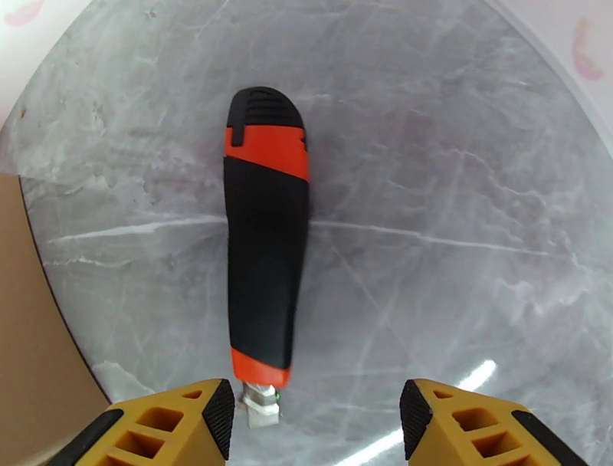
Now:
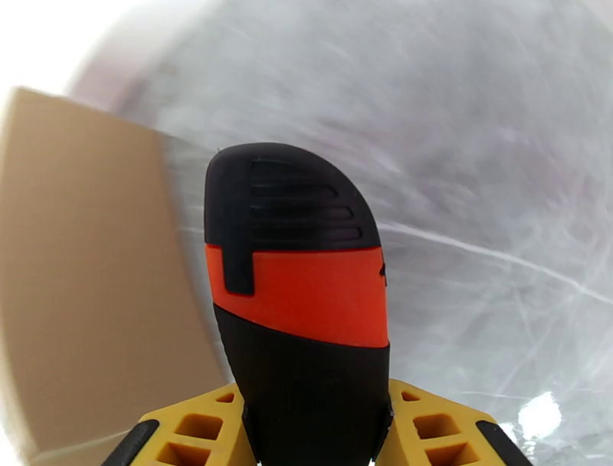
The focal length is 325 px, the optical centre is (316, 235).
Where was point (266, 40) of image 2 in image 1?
[90, 66]
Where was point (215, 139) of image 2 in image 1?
[54, 172]
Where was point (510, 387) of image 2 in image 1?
[369, 361]
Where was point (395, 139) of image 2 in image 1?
[190, 132]
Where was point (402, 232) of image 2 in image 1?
[206, 222]
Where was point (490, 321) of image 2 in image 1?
[318, 295]
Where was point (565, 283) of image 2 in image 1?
[401, 236]
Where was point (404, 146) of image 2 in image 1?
[198, 136]
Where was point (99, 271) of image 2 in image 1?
out of view
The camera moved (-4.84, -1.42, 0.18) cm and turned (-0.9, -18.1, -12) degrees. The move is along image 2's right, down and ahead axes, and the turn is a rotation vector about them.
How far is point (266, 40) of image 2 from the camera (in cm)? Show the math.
Same point in image 1: (90, 66)
Lens distortion: too large to triangulate
Depth ≈ 22.3 cm
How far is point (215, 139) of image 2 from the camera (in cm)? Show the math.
Same point in image 1: (54, 172)
Lens distortion: too large to triangulate
Depth ≈ 23.4 cm
